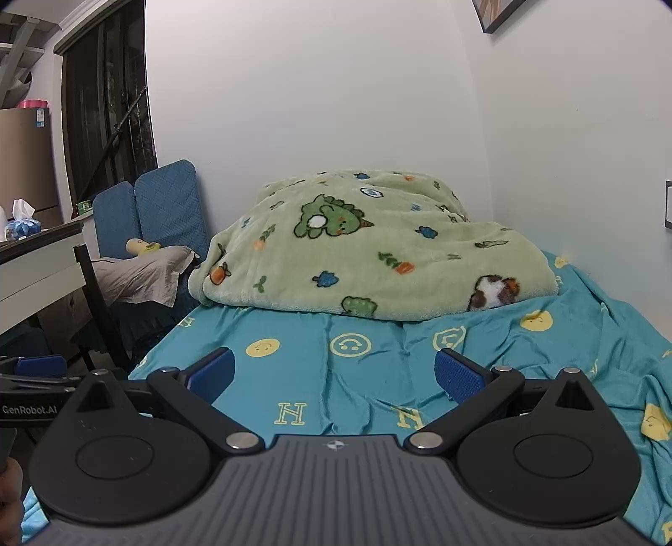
excess range of the spot at pixel 109,126 relative to the spot at pixel 500,34: 62.2 cm.
which nearer the spot at pixel 277,289 or the spot at pixel 446,87: The spot at pixel 277,289.
farthest of the spot at pixel 302,310 and the spot at pixel 459,372: The spot at pixel 302,310.
lens-to-spot at pixel 199,180 distance: 125.1 cm.
